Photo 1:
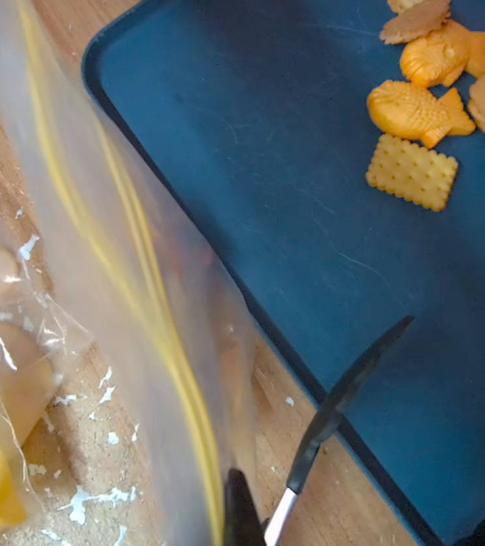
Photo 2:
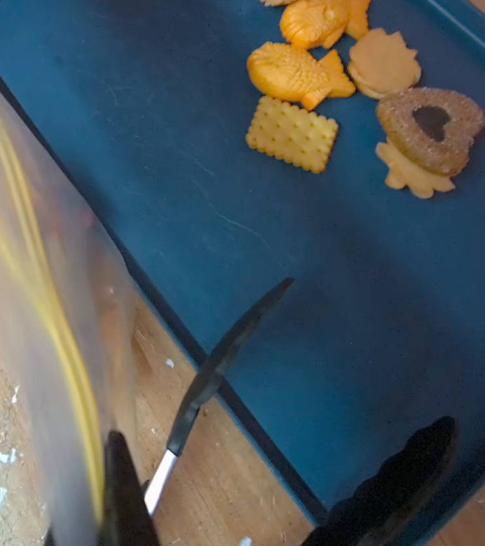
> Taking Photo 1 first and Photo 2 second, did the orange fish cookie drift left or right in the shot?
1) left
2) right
1
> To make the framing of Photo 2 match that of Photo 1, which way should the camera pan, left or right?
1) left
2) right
1
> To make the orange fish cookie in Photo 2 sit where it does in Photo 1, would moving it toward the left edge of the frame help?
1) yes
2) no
2
